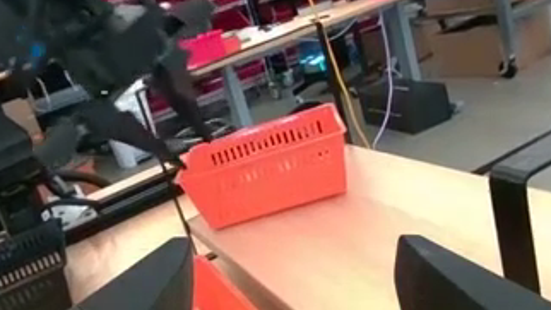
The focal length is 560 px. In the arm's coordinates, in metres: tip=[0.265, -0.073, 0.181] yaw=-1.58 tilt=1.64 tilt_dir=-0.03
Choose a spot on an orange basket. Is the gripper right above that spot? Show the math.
Orange basket: at (262, 170)
Where the gripper would land: below the picture
Error right in the picture ~ -0.020 m
Error up in the picture ~ 0.361 m
Picture right, in the arm's axes = (cos(yaw), sin(yaw)) = (cos(-1.58), sin(-1.58)) = (-0.009, -1.000)
Picture up, in the arm's axes = (-sin(yaw), cos(yaw)) = (1.000, -0.009)
Move = error right * picture right + error up * picture up = -0.020 * (-0.009, -1.000) + 0.361 * (1.000, -0.009) = (0.361, 0.017) m
Target = tip + move = (0.265, -0.073) + (0.361, 0.017) = (0.626, -0.056) m
Distance to move = sqrt(0.361**2 + 0.017**2) = 0.361 m
Lined up (within 0.02 m)? 0.361 >= 0.02, so no
